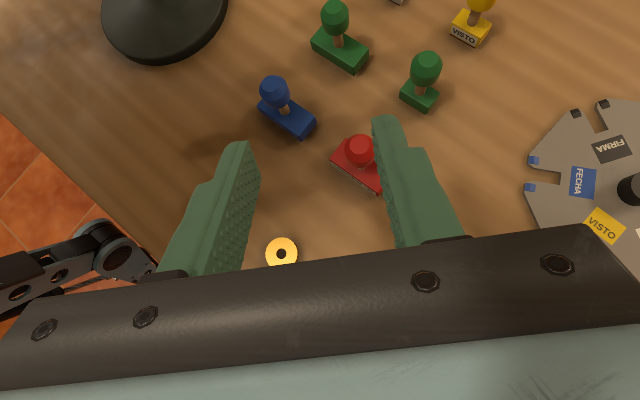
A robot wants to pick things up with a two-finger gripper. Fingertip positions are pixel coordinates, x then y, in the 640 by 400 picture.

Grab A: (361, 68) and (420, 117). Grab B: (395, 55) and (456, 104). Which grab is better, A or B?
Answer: B

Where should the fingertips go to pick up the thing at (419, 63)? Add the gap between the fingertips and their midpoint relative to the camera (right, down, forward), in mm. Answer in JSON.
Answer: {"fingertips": [[394, 78], [450, 88]], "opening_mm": 45, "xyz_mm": [83, -94, 288]}

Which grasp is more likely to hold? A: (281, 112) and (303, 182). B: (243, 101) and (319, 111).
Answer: B

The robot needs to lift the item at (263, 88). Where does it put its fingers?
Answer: [[251, 116], [312, 94]]

